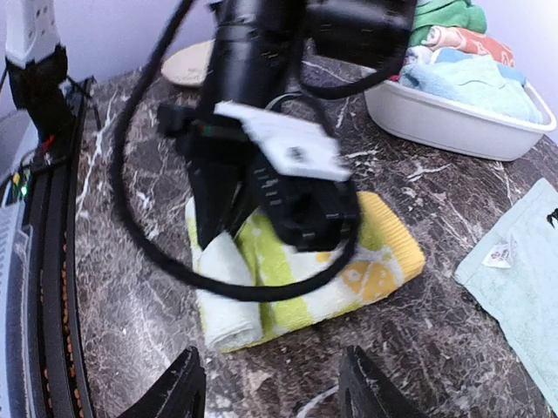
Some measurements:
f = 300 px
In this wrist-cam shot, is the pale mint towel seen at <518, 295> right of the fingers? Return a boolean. true
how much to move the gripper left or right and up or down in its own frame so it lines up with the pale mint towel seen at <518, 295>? right 218 mm; down 65 mm
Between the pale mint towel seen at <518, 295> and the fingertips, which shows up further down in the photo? the fingertips
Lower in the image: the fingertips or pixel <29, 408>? pixel <29, 408>
